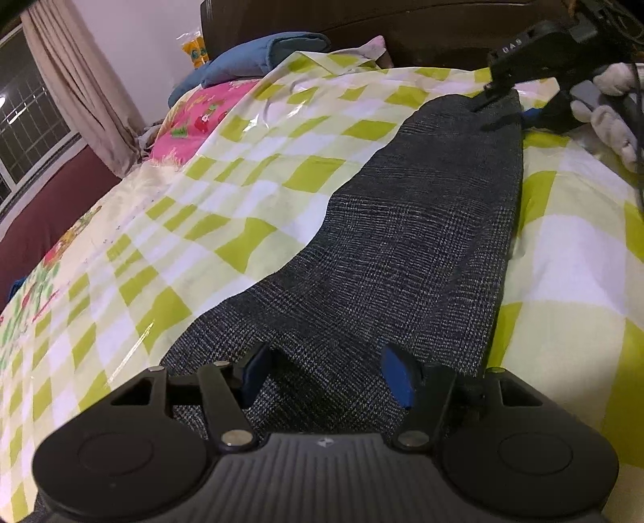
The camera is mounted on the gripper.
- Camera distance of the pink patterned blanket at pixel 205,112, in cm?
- It's 64.4 cm away.
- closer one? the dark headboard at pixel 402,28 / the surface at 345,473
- The nearer one is the surface at 345,473.
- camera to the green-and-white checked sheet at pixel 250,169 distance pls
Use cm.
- About 41.8 cm.
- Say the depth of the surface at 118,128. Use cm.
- 146.7 cm or so.
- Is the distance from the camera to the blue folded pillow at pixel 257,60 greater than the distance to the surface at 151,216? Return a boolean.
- True
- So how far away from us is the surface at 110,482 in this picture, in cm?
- The depth is 3.6 cm.
